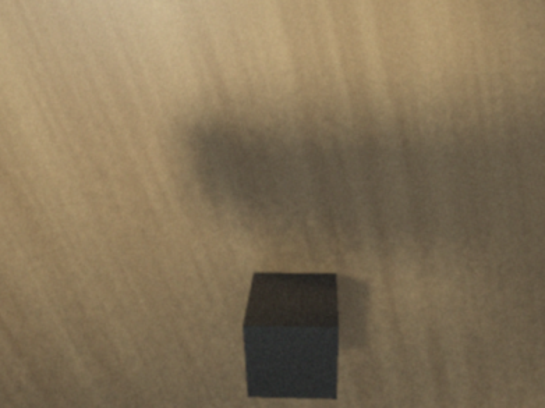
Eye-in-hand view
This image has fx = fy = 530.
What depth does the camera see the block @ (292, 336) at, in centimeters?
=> approx. 15.4 cm
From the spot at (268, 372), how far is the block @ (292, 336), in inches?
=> approx. 0.6 in
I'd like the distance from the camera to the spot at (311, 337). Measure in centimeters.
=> approx. 15.4 cm
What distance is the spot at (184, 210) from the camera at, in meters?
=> approx. 0.170 m
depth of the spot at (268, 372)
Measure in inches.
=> approx. 6.3 in
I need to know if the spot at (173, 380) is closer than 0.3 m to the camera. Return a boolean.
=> true
